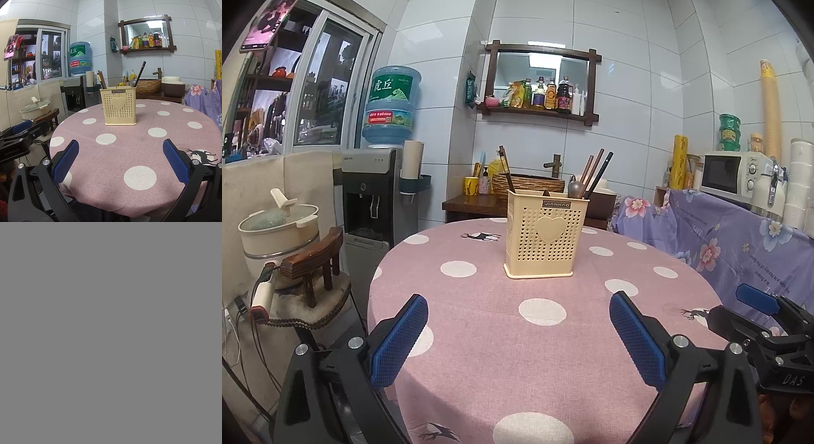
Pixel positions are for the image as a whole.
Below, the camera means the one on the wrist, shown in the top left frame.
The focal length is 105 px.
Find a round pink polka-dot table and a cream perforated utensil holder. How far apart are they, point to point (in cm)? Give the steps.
Round pink polka-dot table: pixel (137, 136), depth ≈ 34.7 cm
Cream perforated utensil holder: pixel (120, 106), depth ≈ 41.1 cm
Offset across the image ≈ 12.3 cm
Depth offset = 41.1 - 34.7 = 6.4 cm
Straight-line distance = √(offset across the image² + depth offset²) = √(12.3² + 6.4²) = 13.9 cm
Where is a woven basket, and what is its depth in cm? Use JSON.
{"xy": [148, 85], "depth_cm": 98.2}
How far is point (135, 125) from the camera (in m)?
0.429
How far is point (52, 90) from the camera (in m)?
1.019
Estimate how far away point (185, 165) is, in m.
0.061
